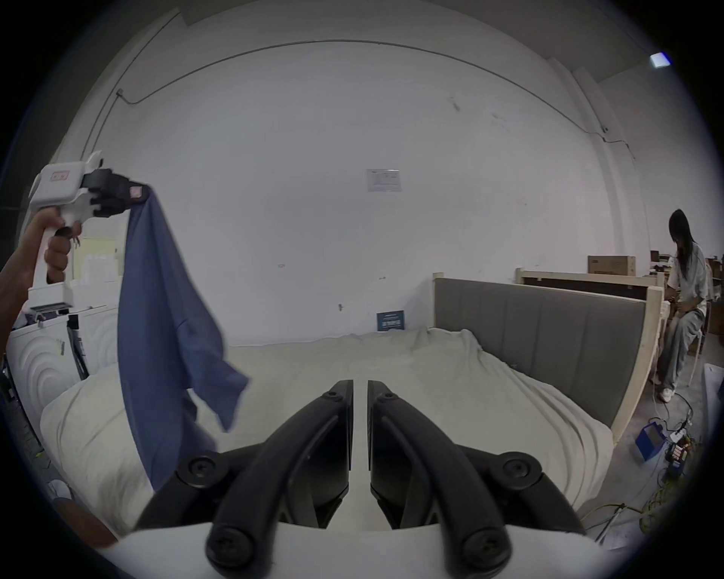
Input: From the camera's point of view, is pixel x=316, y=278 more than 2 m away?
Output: No
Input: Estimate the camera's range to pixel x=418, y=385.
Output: About 0.63 m
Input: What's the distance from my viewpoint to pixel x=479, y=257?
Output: About 1.40 m
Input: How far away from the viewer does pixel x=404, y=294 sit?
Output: About 1.34 m
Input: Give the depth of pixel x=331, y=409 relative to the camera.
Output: About 0.08 m
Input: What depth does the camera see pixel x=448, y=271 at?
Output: About 1.37 m
